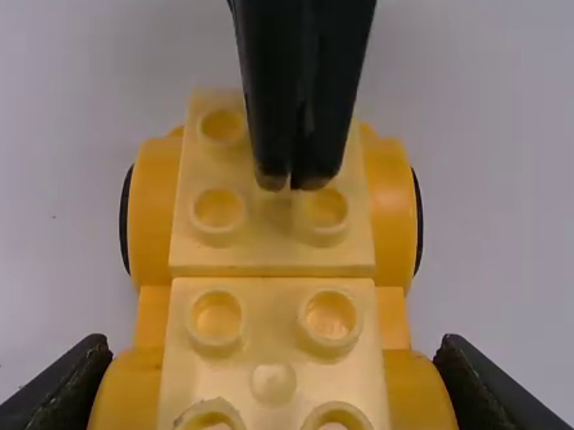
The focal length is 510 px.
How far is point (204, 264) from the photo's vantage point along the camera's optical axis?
77 mm

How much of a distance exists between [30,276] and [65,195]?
0.075 feet

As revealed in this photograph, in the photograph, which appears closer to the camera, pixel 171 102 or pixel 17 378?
pixel 17 378

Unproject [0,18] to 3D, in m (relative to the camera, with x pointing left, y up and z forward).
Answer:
(0.097, 0.067, 0.162)

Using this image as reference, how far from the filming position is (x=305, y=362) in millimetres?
72

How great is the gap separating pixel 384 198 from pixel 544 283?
0.183 ft

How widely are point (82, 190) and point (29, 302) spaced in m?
0.031

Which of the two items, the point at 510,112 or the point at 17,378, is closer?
the point at 17,378

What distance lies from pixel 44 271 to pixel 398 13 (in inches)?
5.37

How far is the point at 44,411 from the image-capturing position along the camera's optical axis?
68 millimetres

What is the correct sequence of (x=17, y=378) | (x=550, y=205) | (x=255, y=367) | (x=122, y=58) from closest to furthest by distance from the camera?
(x=255, y=367), (x=17, y=378), (x=550, y=205), (x=122, y=58)

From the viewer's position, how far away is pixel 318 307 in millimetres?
76

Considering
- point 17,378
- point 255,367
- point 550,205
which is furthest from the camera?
point 550,205

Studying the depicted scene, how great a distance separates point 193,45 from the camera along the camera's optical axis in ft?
0.519

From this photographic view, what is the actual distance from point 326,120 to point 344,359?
1.33 inches

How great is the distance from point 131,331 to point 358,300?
0.194 feet

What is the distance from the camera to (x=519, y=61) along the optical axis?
6.31 inches

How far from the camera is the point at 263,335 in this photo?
2.90 inches

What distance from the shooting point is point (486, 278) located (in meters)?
0.123

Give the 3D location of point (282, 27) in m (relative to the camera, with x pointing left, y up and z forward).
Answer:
(0.001, 0.021, 0.055)

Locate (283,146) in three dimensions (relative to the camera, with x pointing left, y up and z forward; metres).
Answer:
(0.000, 0.009, 0.063)

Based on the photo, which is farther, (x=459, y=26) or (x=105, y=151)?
(x=459, y=26)

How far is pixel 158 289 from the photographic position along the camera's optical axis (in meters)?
0.093
